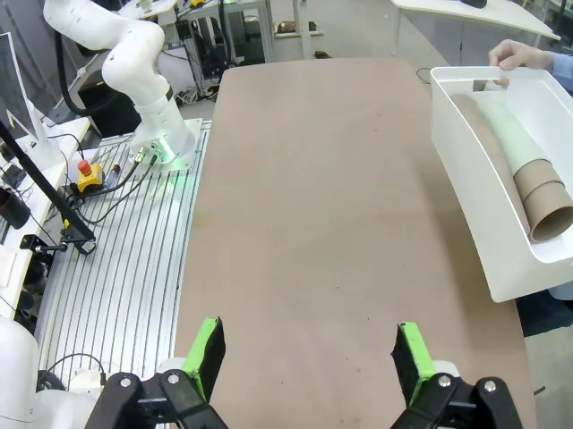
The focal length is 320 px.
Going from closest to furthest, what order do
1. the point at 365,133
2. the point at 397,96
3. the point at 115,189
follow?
the point at 365,133, the point at 397,96, the point at 115,189

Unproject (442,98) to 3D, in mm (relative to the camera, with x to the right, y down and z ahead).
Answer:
(241, -197, 423)

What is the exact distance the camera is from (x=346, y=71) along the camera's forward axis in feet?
2.89

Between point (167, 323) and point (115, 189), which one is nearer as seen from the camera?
point (167, 323)

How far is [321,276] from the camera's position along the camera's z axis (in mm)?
534

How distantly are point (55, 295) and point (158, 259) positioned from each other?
34.0 centimetres

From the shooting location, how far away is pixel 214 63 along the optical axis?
2583 millimetres

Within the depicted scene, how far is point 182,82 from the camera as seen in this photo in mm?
2465

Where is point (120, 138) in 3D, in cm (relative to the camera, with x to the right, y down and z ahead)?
(-61.0, -32.8, 104.2)

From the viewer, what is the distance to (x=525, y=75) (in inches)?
16.11

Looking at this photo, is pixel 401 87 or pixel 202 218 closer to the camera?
pixel 202 218

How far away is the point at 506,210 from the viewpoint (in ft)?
1.02

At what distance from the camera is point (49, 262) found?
0.77 meters

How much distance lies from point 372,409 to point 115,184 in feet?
3.03

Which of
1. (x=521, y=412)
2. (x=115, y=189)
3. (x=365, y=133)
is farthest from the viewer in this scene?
(x=115, y=189)

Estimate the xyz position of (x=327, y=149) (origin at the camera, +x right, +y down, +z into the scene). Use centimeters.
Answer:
(9.4, -17.3, 70.0)

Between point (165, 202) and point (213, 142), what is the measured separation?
23.5 cm

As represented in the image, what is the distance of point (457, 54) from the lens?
8.729 feet

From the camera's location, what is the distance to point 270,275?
0.55 meters

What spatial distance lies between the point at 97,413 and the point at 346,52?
3.21 meters

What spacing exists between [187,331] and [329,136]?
1.705ft

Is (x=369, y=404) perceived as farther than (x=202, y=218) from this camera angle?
No

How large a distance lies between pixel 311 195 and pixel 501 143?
0.37 metres
